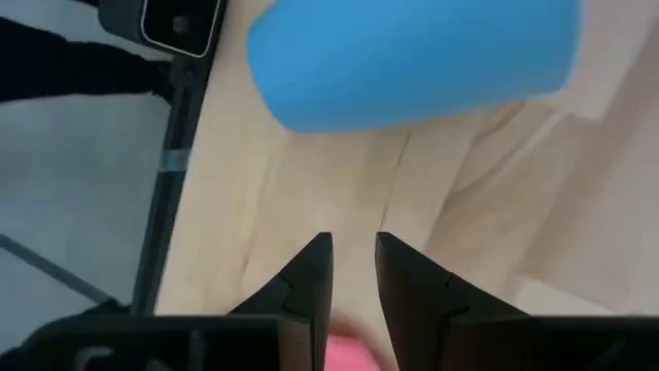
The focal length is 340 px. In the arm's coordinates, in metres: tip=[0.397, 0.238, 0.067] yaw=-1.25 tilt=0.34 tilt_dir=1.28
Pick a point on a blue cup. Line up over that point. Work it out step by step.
Blue cup: at (365, 63)
Where the gripper would land: (385, 201)
Gap right in the picture ≈ -0.001 m
Gap up in the picture ≈ 0.058 m
Picture right, in the arm's axes = (cos(yaw), sin(yaw)) = (cos(-1.25), sin(-1.25)) = (0.315, -0.949)
Picture up, in the arm's axes = (-sin(yaw), cos(yaw)) = (0.949, 0.315)
Move = gap right * picture right + gap up * picture up = -0.001 * (0.315, -0.949) + 0.058 * (0.949, 0.315) = (0.055, 0.019) m
Target = tip + move = (0.397, 0.238) + (0.055, 0.019) = (0.452, 0.257) m
Distance to move = sqrt(0.055^2 + 0.019^2) = 0.058 m
Already lined up (within 0.02 m)? 0.058 >= 0.02, so no
